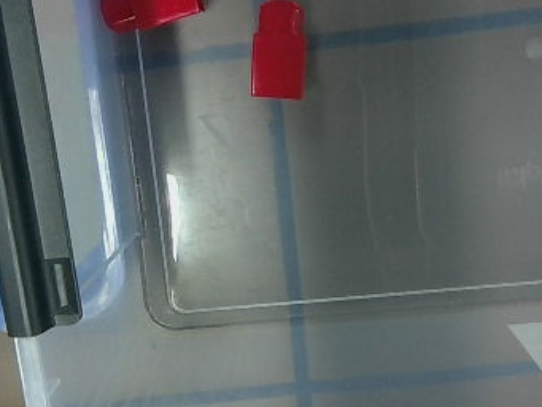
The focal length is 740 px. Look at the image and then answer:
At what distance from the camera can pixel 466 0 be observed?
1.504ft

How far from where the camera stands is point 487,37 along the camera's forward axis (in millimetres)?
464

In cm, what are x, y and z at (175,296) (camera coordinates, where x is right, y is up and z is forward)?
(-6.5, -6.3, 50.1)

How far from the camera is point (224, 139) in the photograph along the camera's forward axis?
1.562 feet

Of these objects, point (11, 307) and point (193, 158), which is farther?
point (193, 158)

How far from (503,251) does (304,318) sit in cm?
13.9

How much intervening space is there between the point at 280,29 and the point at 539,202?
0.680 ft

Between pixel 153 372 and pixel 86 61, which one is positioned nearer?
pixel 86 61

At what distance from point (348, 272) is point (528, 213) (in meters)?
0.123

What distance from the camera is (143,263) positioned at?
49.5cm

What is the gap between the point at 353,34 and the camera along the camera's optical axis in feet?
1.516

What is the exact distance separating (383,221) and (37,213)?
0.251 metres

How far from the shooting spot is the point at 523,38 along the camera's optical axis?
0.465 m

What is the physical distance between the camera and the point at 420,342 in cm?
51.2

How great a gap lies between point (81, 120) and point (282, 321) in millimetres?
201

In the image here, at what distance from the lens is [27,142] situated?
305 mm

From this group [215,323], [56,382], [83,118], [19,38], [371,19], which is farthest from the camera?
[215,323]

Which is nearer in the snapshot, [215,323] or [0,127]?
[0,127]

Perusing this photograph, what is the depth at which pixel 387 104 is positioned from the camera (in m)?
0.473

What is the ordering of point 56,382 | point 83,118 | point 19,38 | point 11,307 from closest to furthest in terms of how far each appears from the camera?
1. point 19,38
2. point 11,307
3. point 56,382
4. point 83,118

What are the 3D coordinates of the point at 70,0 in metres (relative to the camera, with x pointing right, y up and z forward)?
(-0.106, 0.108, 0.384)

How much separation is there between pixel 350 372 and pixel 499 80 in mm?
220

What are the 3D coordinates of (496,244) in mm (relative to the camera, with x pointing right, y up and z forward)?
(149, -27, 497)
